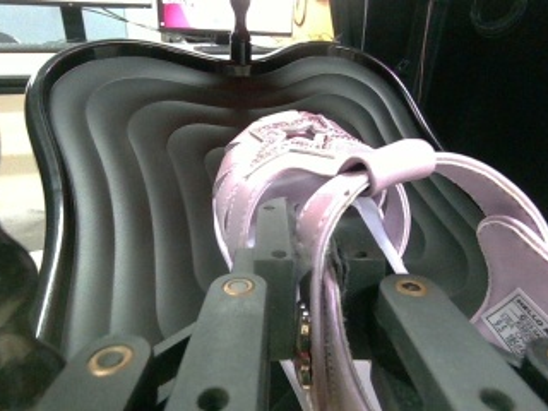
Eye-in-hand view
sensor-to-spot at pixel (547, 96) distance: 46.2 inches
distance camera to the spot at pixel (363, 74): 12.6 inches
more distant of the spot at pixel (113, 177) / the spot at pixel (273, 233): The spot at pixel (113, 177)
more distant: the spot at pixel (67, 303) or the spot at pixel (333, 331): The spot at pixel (67, 303)
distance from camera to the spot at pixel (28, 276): 2.8 inches
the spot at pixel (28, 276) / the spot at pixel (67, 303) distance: 4.0 inches
